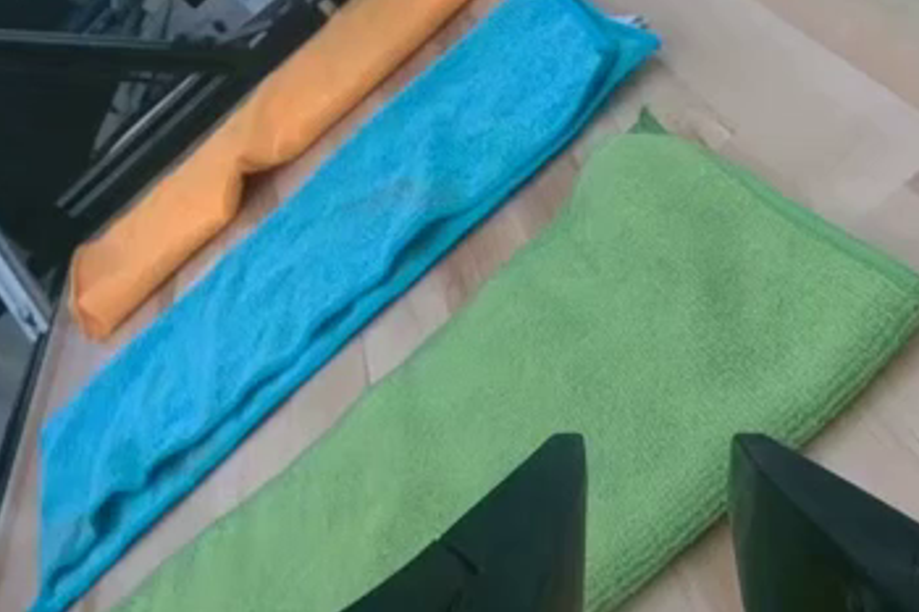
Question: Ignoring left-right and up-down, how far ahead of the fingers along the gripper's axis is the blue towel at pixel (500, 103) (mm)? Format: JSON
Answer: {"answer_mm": 334}

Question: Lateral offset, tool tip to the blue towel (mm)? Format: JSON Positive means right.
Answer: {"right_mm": -49}

